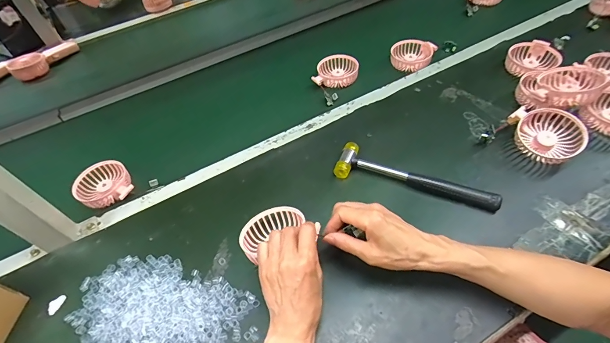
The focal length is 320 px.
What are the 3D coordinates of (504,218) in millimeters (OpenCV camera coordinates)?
(283, 67, 452)

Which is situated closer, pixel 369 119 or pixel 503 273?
pixel 503 273

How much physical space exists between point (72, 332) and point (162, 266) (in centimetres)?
12.6

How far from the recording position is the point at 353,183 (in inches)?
19.99

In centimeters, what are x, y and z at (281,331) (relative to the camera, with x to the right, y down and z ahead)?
(-2.4, 17.0, 33.9)

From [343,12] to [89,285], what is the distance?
99.4cm

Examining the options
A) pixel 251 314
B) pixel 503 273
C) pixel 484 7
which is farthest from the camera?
pixel 484 7

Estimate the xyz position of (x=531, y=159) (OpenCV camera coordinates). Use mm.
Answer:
(355, -19, 500)

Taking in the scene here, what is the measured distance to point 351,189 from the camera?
0.51 metres

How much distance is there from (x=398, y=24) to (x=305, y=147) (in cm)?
68.6

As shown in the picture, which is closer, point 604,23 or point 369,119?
point 369,119

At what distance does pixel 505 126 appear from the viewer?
54.3 centimetres

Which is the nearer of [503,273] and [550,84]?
[503,273]

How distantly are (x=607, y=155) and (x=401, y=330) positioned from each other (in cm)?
44.5

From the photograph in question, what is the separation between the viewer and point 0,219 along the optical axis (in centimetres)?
40.9

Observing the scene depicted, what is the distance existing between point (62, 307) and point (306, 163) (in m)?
0.40

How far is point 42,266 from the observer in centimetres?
47.0

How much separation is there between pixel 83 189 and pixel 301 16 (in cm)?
86.1

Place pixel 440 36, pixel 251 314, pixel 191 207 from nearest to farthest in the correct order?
pixel 251 314 < pixel 191 207 < pixel 440 36

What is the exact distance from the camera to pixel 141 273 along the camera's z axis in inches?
17.19

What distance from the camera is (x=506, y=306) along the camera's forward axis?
0.38 meters

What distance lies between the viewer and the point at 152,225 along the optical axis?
0.49 meters

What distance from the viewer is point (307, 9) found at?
42.00 inches
